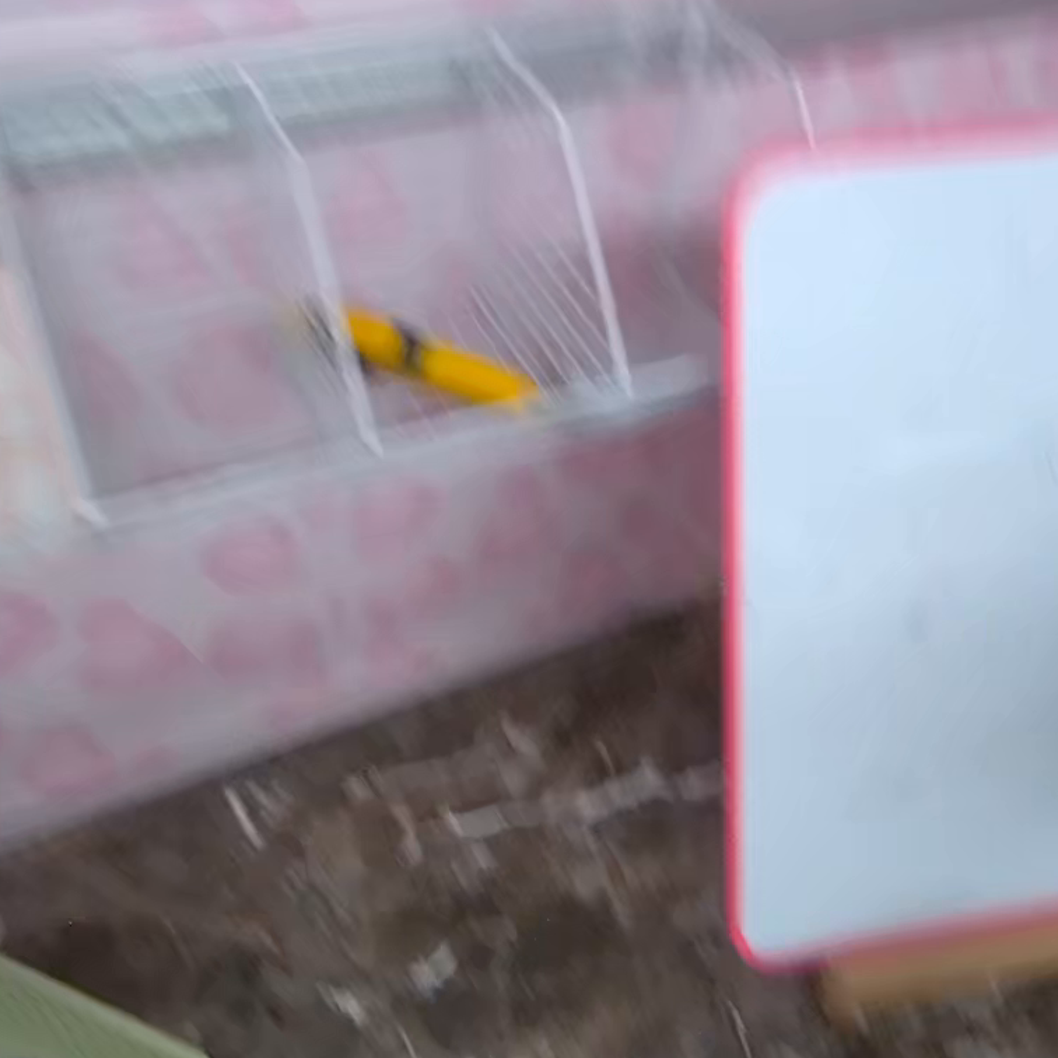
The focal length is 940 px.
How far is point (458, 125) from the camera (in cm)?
48.5
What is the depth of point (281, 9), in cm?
43.0
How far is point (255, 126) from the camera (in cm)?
43.2
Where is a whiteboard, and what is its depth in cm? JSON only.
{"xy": [1037, 321], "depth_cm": 35.0}
